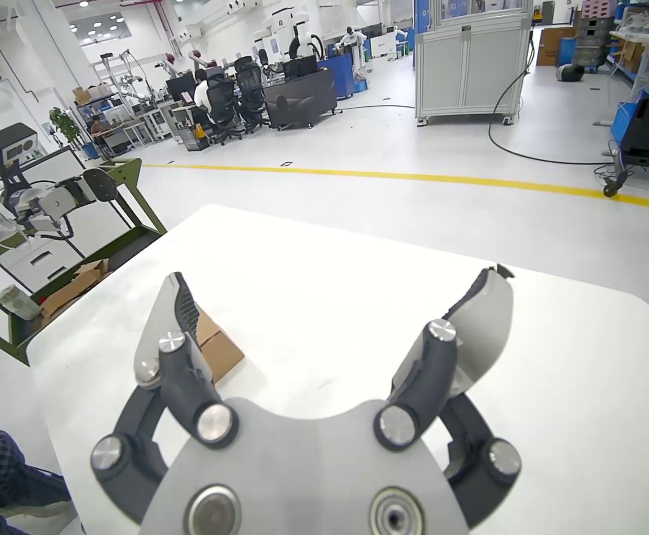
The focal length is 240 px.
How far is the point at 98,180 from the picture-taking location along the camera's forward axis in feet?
1.245

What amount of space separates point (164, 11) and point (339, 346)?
7.770m

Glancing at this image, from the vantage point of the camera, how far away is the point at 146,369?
7.6 centimetres

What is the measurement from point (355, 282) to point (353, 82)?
4393 millimetres

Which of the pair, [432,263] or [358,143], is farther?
[358,143]

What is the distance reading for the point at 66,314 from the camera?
0.547 meters

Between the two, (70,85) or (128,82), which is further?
(128,82)

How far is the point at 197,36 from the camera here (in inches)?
197.86

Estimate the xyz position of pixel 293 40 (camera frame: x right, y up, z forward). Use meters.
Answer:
(-0.265, 2.451, 2.618)

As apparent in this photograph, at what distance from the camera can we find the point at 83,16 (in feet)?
12.327

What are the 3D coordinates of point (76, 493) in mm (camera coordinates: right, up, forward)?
(-317, -313, 270)

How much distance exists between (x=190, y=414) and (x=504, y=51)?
327.7 cm

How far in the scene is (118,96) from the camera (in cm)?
386.2

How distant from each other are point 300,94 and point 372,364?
10.666ft

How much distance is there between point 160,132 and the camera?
4133 mm

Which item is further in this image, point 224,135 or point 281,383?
point 224,135

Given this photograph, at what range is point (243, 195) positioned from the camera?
2.189 metres

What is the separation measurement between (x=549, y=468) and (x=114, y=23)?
7.492 meters

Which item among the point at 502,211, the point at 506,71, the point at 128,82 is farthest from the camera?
the point at 128,82

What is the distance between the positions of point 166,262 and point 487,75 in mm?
3117

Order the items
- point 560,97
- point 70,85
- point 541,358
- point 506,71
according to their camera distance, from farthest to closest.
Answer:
point 70,85
point 560,97
point 506,71
point 541,358

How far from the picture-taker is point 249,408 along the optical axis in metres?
0.064

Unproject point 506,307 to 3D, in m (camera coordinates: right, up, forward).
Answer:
(0.064, -0.017, 0.078)
